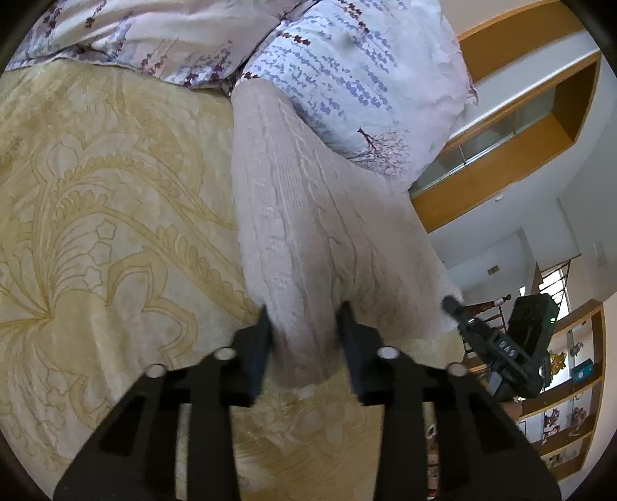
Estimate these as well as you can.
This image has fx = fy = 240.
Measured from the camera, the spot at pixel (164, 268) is 10 centimetres away.
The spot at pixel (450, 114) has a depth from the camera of 31 centimetres.
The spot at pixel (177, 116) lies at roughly 14 centimetres from the camera.
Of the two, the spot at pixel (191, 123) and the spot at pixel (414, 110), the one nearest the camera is the spot at pixel (191, 123).
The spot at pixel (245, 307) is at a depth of 13 centimetres.
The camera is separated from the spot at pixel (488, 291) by 337 centimetres.
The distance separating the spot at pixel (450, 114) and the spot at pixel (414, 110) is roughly 12 centimetres.
